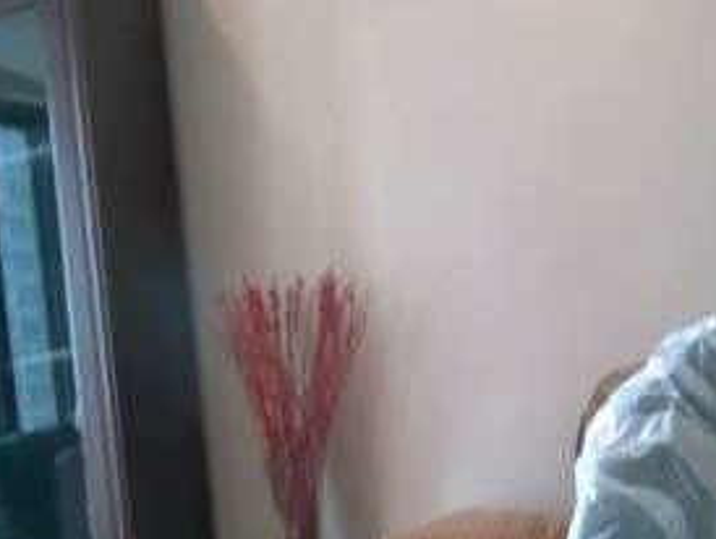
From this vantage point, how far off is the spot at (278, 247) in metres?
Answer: Roughly 2.57 meters
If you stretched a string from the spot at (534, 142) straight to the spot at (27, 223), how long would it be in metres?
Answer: Roughly 1.33 meters
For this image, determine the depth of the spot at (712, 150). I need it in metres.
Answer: Roughly 2.17 meters
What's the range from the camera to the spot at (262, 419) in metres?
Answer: Roughly 2.32 meters
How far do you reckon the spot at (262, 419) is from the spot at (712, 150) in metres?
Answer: Roughly 1.32 meters
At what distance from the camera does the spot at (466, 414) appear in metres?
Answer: Roughly 2.35 meters
